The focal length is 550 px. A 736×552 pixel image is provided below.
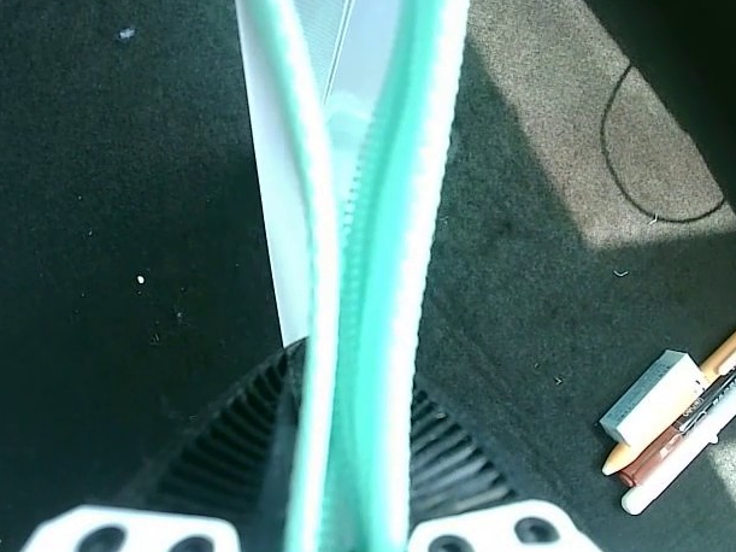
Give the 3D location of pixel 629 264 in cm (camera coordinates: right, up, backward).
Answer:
(13.3, 0.6, -28.3)

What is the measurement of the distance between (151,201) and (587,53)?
0.219 meters

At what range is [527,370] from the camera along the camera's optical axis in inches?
10.70

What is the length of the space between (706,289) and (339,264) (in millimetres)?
261

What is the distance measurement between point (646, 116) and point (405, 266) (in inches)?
9.52

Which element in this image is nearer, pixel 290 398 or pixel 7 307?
pixel 290 398

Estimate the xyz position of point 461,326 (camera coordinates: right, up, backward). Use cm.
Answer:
(4.5, -2.4, -26.3)

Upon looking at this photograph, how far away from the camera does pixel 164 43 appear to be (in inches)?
9.00

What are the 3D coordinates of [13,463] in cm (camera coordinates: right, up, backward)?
(-14.5, -7.7, -22.2)

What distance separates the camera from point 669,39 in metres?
0.281

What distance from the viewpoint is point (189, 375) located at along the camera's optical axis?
0.236 meters

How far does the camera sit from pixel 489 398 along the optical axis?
10.59 inches

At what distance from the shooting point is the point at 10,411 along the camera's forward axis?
0.221 metres

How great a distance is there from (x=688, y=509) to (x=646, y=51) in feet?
0.791

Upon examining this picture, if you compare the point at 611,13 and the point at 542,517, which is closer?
the point at 542,517

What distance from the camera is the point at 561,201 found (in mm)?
273

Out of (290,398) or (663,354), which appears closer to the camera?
(290,398)

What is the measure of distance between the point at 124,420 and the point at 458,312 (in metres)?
0.156

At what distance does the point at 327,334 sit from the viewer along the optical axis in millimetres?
105

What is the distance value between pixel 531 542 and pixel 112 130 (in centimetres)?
21.9

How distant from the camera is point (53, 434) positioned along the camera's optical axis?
0.226m
